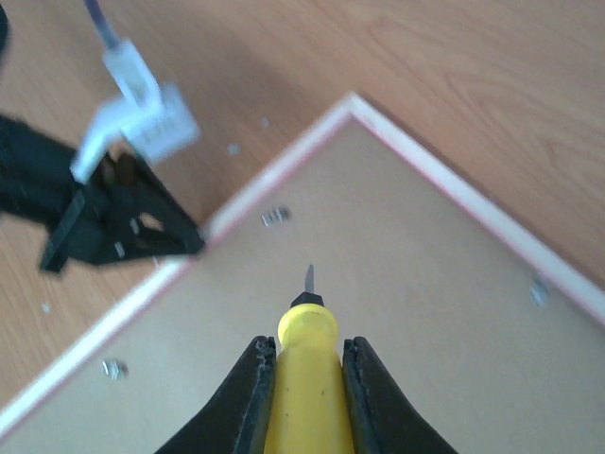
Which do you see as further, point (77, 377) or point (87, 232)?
point (77, 377)

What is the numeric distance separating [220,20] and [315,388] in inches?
16.44

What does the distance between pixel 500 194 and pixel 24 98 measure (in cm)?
50.3

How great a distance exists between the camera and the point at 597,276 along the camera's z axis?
24.8 centimetres

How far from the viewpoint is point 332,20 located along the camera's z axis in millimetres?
360

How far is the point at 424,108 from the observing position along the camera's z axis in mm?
312

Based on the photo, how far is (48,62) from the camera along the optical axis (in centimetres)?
42.7

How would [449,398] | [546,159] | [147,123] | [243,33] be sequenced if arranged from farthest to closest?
[243,33]
[546,159]
[449,398]
[147,123]

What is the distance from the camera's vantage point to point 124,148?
360mm

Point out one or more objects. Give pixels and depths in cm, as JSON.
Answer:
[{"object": "yellow-handled screwdriver", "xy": [304, 377], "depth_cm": 6.9}]

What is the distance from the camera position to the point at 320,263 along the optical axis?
0.286 metres

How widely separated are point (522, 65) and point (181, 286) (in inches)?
13.25

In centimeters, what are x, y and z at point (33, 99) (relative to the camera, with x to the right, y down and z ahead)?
(-30.5, -14.2, 41.4)

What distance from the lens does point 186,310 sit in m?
0.296

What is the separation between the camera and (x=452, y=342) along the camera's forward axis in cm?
25.3

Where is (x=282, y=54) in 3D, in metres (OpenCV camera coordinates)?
(-0.020, -0.167, 0.360)

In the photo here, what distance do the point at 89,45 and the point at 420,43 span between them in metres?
0.365
